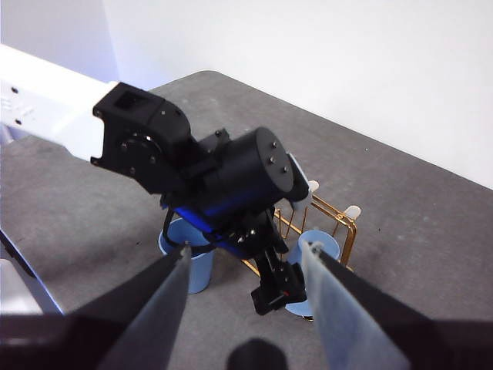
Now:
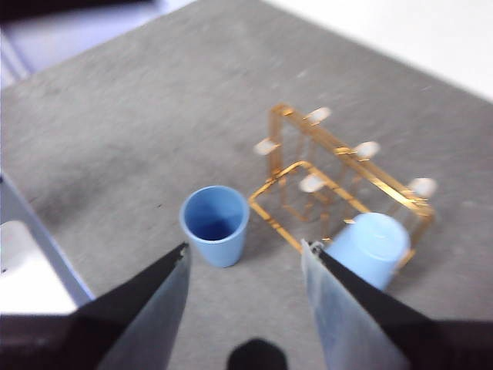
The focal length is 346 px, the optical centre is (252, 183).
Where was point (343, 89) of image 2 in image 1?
[298, 150]
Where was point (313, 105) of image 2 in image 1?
hidden
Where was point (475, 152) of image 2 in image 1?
[406, 197]
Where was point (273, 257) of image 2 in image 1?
[237, 284]
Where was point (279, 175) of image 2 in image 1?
hidden
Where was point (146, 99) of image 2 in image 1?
hidden
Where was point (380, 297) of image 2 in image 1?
on the gripper
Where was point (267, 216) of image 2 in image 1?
hidden
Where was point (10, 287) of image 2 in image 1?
out of view
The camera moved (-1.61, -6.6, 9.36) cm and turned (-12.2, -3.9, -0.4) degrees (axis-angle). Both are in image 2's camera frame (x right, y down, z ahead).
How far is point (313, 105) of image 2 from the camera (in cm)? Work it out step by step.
In image 1: hidden, so can't triangulate
Depth by eye ~ 69.1 cm
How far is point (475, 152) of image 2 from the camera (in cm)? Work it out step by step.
In image 1: (406, 197)
Lens distortion: small
With the camera's turn undone = (406, 197) rotated by (12.2, 3.9, 0.4) degrees = (438, 123)
Shift in x = 438 - 475 = -37 px
Pixels from centre = 438 - 252 = 186 px
Depth = (focal length * move right - pixels from centre * move ahead) / shift = (346 * (-1.61) - 186 * 9.36) / (-37) = (-557.06 - 1740.96) / (-37) = -2298.02 / (-37) = 62.1 cm
